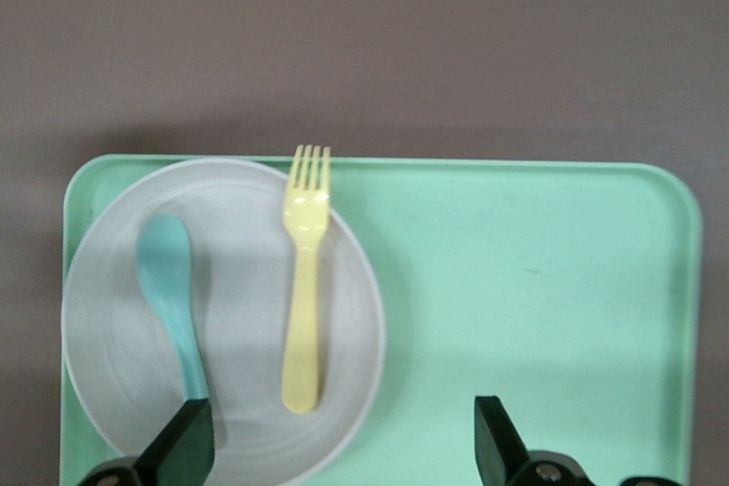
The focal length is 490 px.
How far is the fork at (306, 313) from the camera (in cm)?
29.4
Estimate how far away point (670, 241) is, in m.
0.273
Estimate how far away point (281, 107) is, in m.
0.304
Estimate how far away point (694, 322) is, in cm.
27.5
